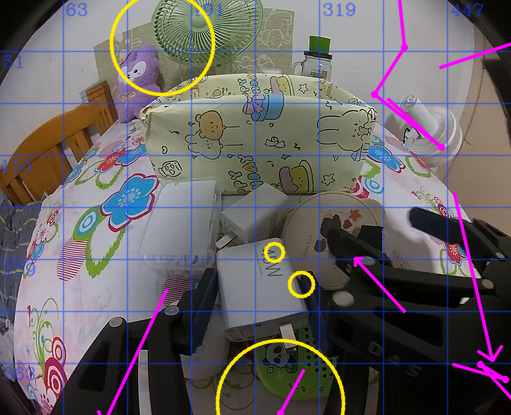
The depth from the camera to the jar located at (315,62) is 34.1 centimeters.
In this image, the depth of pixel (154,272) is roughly 14.3 centimeters.
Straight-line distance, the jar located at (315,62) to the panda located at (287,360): 54.4 centimeters.
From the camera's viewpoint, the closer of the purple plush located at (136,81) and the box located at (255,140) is the box.
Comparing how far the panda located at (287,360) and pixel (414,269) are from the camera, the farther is pixel (414,269).
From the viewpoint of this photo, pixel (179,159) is 15.4 centimeters away.
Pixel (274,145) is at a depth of 14.6 centimeters.
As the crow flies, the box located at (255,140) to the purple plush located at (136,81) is 45.7 centimeters.
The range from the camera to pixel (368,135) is 13.6 centimeters.
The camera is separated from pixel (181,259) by 11.9 centimeters.
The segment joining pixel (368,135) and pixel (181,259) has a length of 17.4 centimeters.
